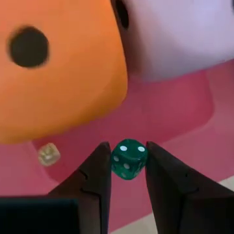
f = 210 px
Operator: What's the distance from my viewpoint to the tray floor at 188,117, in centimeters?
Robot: It's 18.5 cm away.
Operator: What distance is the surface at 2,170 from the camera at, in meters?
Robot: About 0.158 m from the camera.
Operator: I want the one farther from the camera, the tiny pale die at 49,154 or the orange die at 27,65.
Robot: The farther one is the tiny pale die.
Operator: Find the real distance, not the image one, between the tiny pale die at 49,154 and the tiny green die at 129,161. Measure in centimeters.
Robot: Looks like 8.6 cm.
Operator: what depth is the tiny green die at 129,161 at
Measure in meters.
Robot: The tiny green die at 129,161 sits about 0.095 m away.
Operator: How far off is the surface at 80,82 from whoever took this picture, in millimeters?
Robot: I'd say 86 mm.
